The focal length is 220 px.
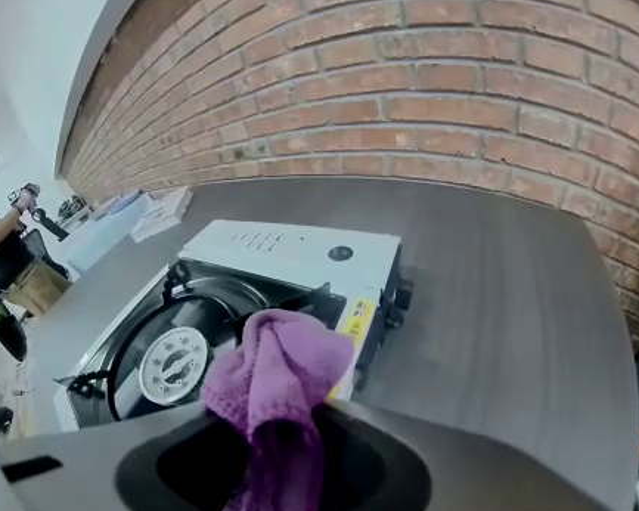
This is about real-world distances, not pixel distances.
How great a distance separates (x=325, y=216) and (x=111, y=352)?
0.390 m

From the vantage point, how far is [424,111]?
1.270 ft

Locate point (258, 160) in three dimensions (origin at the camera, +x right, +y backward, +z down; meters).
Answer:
(-0.171, -0.631, -0.289)

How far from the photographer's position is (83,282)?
1.443 feet

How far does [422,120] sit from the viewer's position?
39.9cm

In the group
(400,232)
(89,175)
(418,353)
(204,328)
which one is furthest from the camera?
(89,175)

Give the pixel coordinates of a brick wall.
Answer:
(468, 46)

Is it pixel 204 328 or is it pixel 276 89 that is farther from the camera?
pixel 276 89

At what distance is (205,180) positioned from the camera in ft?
2.603

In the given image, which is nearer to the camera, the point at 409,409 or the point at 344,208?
the point at 409,409

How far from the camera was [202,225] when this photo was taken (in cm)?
51.0

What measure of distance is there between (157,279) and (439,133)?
53.7cm

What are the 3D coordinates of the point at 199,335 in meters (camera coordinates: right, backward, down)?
(-0.095, -0.153, 0.064)

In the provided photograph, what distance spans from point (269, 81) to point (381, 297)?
0.558m

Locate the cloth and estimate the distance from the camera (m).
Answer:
(276, 364), 0.083 m

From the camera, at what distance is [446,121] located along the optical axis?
381mm

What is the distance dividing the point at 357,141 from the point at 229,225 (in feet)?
1.169

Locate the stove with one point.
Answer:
(276, 247)

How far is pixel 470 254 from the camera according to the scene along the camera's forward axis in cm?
29.6

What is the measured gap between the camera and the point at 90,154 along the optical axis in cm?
112.8
